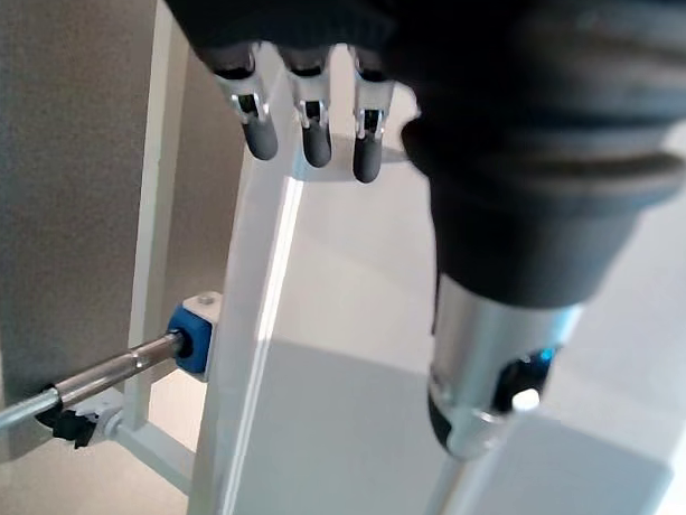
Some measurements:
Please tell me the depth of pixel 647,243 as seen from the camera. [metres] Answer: 0.129 metres
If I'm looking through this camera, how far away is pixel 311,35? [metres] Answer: 0.066 metres
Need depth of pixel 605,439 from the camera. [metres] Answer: 0.135 metres
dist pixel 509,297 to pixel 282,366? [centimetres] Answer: 17.7 centimetres
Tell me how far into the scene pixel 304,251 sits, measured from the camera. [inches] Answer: 8.1 inches
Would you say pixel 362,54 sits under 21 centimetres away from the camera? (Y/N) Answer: Y
